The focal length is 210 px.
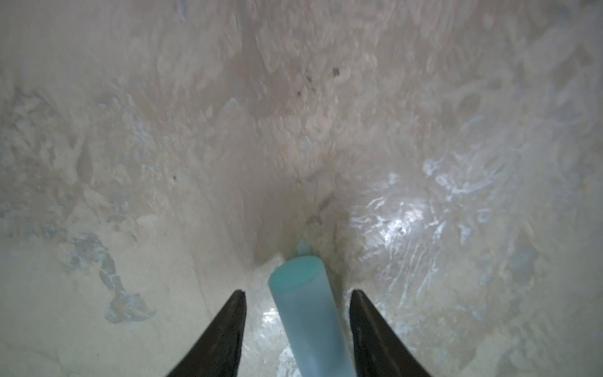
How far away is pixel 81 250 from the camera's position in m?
0.122

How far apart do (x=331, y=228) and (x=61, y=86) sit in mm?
147

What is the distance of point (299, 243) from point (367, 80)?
75 millimetres

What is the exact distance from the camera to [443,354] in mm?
109

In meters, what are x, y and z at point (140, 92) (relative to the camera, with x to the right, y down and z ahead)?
(-0.074, -0.042, 0.100)

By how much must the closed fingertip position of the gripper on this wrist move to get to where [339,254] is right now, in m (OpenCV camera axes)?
(0.020, -0.019, 0.009)

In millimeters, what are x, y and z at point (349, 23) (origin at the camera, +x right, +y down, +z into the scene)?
(21, -61, 85)

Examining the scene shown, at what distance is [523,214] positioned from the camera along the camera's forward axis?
0.302 ft

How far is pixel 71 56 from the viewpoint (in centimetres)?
10.0

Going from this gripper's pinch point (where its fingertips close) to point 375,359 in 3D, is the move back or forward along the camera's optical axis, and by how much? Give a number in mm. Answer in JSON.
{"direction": "back", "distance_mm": 20}

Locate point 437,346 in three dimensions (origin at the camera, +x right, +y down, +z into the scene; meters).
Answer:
(0.072, 0.077, 0.109)

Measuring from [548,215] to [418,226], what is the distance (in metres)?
0.053

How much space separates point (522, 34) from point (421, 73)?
37 mm

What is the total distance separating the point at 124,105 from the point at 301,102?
86 mm

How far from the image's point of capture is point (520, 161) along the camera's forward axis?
88 millimetres

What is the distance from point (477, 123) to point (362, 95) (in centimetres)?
4.8

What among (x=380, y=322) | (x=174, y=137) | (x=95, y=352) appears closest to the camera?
(x=380, y=322)

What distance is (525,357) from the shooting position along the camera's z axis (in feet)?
0.343

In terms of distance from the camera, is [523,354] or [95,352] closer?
[523,354]

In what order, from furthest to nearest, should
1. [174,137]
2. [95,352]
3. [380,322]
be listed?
[95,352] → [174,137] → [380,322]

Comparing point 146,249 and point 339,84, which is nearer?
point 339,84

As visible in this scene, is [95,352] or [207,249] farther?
[95,352]

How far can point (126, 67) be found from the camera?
98mm

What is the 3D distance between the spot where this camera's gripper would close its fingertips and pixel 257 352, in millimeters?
51

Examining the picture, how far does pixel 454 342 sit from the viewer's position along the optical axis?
10.7 cm

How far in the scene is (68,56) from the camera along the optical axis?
0.100 metres

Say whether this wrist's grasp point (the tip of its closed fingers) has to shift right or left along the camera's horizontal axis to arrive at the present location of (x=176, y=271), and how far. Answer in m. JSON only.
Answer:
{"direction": "left", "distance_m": 0.068}
